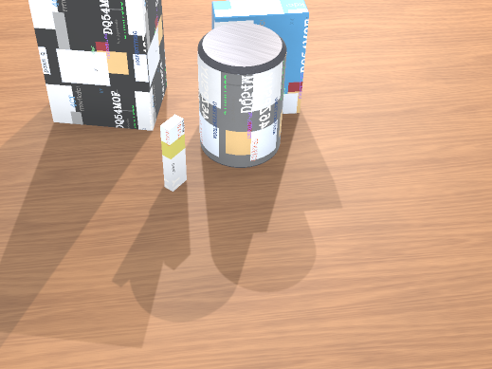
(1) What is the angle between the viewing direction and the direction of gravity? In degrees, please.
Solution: 45
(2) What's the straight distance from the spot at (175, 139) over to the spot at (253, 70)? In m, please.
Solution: 0.08
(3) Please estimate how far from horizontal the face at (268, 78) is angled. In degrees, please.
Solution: 90
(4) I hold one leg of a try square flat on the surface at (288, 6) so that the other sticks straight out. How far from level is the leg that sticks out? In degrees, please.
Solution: 90
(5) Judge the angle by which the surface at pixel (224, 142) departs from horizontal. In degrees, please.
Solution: 90
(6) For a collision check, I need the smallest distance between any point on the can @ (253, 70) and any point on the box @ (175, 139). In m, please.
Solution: 0.03
